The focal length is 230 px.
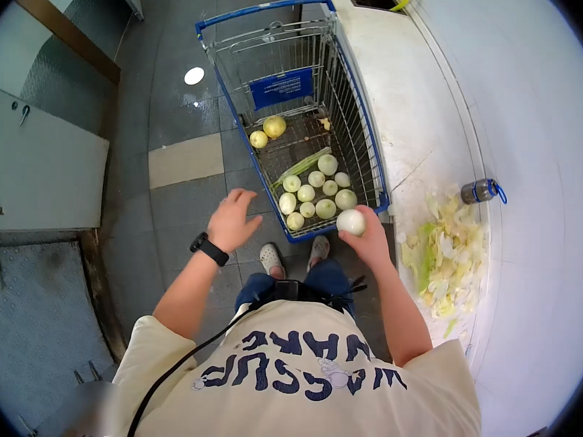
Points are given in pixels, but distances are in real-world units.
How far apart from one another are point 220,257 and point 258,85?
0.705 m

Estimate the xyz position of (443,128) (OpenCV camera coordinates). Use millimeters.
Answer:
(590, -338, 665)

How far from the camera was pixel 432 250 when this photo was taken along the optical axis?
0.614 meters

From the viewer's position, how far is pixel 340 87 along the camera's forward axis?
0.749m

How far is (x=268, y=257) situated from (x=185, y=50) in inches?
71.51

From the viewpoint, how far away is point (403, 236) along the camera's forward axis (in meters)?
0.645

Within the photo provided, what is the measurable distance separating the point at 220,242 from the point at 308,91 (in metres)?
0.787

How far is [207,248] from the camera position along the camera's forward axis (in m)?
0.378

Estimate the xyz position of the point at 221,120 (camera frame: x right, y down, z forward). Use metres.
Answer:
(-0.486, -0.686, 1.409)

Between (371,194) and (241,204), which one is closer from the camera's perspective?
(241,204)

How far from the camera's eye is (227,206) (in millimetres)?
425

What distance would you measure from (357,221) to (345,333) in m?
0.249

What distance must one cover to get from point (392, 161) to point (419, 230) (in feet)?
0.795

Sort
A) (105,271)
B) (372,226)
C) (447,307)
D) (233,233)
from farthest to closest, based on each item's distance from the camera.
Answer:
1. (105,271)
2. (447,307)
3. (372,226)
4. (233,233)

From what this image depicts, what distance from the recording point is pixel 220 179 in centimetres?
140.0

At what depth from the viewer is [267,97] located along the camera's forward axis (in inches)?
33.01

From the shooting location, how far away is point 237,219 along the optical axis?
1.335 ft

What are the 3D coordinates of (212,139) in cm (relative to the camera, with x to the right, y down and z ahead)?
(-54.0, -53.8, 139.9)

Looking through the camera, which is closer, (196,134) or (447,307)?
(447,307)

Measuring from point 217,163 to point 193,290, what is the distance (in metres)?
1.198

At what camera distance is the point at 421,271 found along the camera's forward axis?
636 mm

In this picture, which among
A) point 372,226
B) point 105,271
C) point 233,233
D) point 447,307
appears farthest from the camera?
point 105,271

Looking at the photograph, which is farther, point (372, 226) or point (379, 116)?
point (379, 116)
